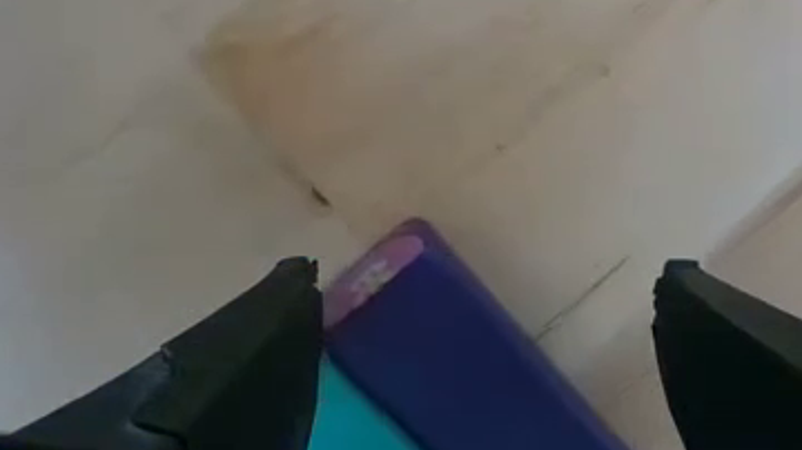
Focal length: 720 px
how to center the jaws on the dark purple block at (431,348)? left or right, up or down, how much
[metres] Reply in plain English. Roughly 0.009 m to the left and 0.011 m down.
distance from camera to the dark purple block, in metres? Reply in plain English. The dark purple block sits about 0.115 m away.
